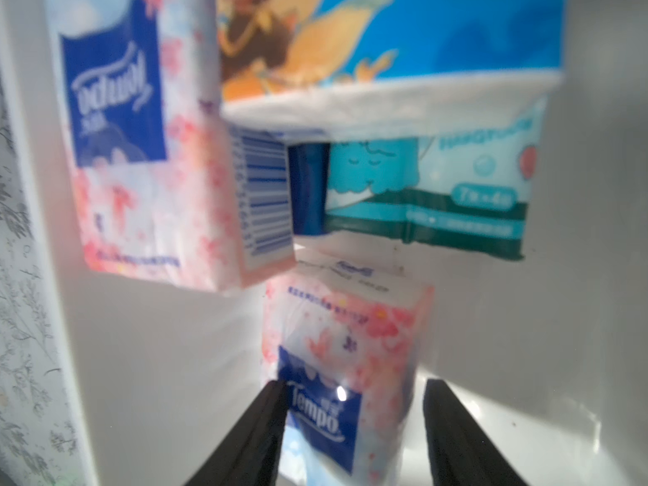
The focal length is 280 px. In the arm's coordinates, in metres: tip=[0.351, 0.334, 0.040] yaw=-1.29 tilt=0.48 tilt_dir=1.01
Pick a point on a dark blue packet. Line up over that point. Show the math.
Dark blue packet: at (307, 155)
Going straight down, the gripper lands at: (356, 395)
Error right in the picture ≈ -0.009 m
Error up in the picture ≈ 0.072 m
Picture right, in the arm's axes = (cos(yaw), sin(yaw)) = (cos(-1.29), sin(-1.29)) = (0.277, -0.961)
Picture up, in the arm's axes = (-sin(yaw), cos(yaw)) = (0.961, 0.277)
Move = error right × picture right + error up × picture up = -0.009 × (0.277, -0.961) + 0.072 × (0.961, 0.277) = (0.067, 0.029) m
Goal = tip + move = (0.351, 0.334) + (0.067, 0.029) = (0.418, 0.363) m
Distance to move = √(0.067² + 0.029²) = 0.073 m
Lined up before moving (within 0.02 m)? 0.073 ≥ 0.02, so no
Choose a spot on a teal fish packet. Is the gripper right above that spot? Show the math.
Teal fish packet: at (441, 190)
Going straight down, the gripper lands at: (356, 395)
Error right in the picture ≈ 0.025 m
Error up in the picture ≈ 0.065 m
Picture right, in the arm's axes = (cos(yaw), sin(yaw)) = (cos(-1.29), sin(-1.29)) = (0.277, -0.961)
Picture up, in the arm's axes = (-sin(yaw), cos(yaw)) = (0.961, 0.277)
Move = error right × picture right + error up × picture up = 0.025 × (0.277, -0.961) + 0.065 × (0.961, 0.277) = (0.069, -0.006) m
Goal = tip + move = (0.351, 0.334) + (0.069, -0.006) = (0.420, 0.328) m
Distance to move = √(0.069² + (-0.006)²) = 0.069 m
Lined up (within 0.02 m)? 0.069 ≥ 0.02, so no
